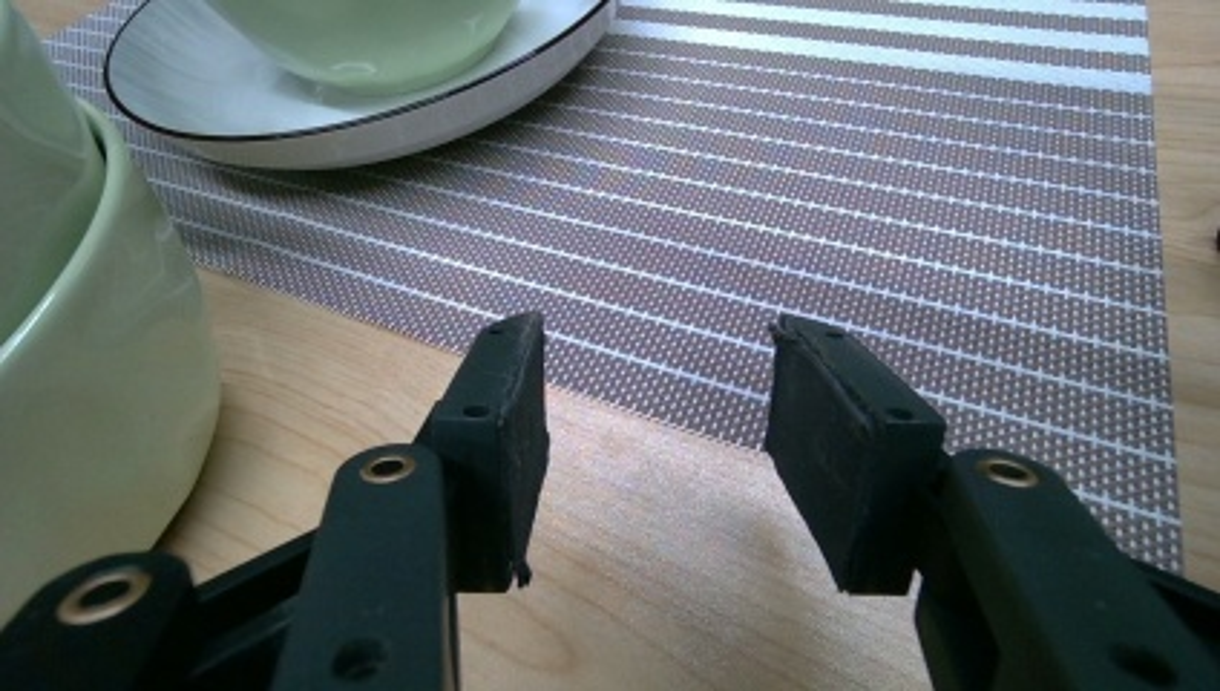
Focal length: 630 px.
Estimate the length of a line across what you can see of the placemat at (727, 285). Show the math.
Actual span ≈ 22.6 cm
Edges: (260, 285), (1161, 285)
Span in the image = 1161 − 260 = 901 px
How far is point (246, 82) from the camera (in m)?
0.234
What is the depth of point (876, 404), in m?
0.073
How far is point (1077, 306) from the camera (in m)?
0.140
